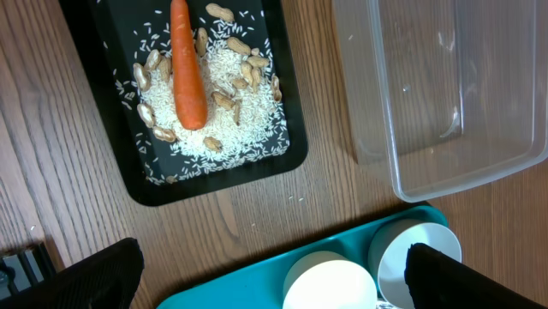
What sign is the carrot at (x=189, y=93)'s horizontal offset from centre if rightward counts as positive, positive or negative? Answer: negative
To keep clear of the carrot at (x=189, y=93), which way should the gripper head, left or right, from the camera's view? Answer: right
